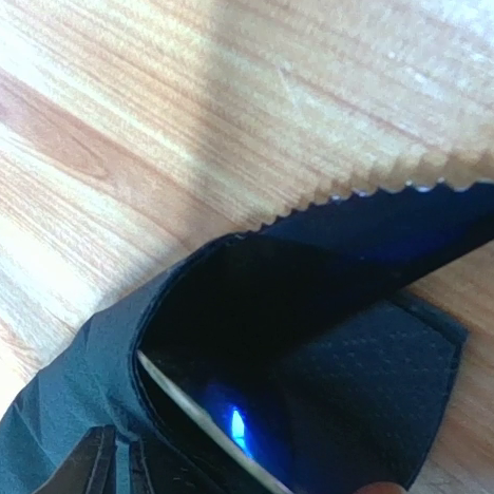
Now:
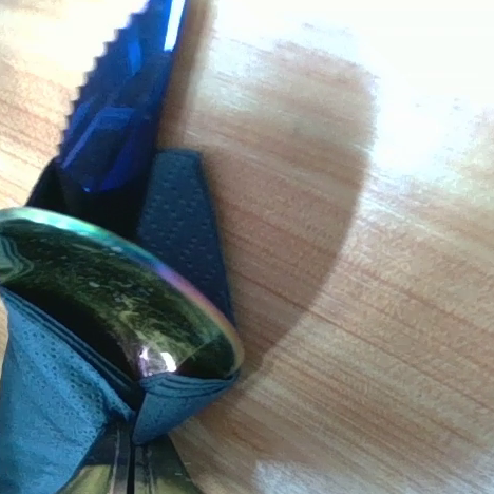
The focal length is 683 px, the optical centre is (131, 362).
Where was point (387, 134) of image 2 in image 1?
out of view
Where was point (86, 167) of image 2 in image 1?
moved
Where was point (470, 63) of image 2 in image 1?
out of view
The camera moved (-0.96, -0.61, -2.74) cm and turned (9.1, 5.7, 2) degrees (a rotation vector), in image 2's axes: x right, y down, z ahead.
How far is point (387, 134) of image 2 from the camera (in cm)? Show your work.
Match in image 1: out of view, so can't triangulate
Depth by eye ≈ 7.4 cm
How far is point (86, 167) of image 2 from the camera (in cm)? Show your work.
Match in image 1: it moved, so can't triangulate
Depth by eye ≈ 10.1 cm
